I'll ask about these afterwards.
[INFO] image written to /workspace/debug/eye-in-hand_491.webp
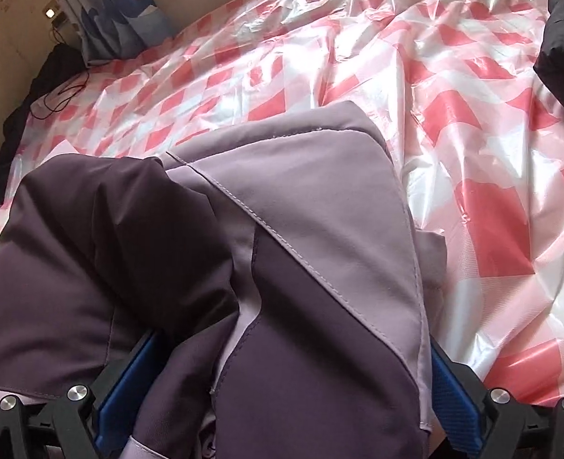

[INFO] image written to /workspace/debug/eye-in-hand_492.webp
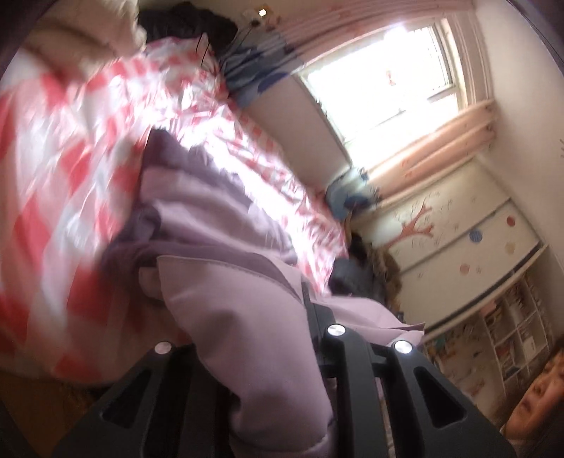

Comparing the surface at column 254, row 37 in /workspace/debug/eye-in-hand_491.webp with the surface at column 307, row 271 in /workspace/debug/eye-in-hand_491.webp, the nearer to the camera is the surface at column 307, row 271 in /workspace/debug/eye-in-hand_491.webp.
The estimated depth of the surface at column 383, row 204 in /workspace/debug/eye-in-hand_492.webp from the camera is 74.7 inches.
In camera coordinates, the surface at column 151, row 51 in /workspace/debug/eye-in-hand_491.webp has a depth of 30.3 inches.
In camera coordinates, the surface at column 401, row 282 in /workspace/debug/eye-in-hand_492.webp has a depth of 68.7 inches.
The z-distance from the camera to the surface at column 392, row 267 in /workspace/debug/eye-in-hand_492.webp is 68.2 inches.
